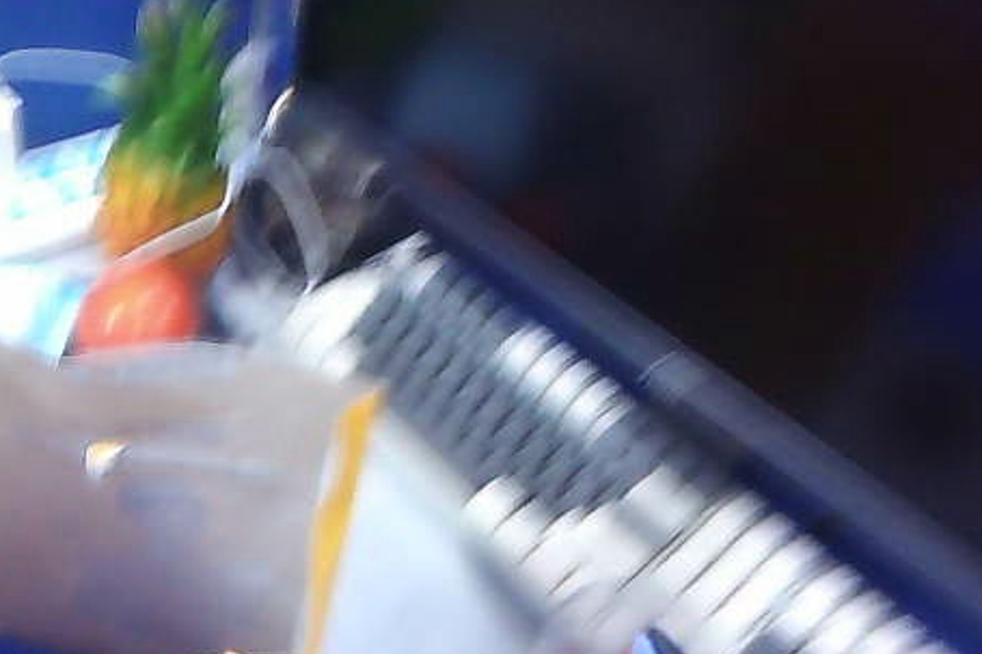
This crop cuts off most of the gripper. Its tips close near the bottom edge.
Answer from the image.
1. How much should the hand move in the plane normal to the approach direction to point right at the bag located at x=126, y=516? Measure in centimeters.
You'd move 8.1 cm to the left and 19.6 cm down.
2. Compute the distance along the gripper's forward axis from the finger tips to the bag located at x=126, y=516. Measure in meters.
Looks like 0.205 m.
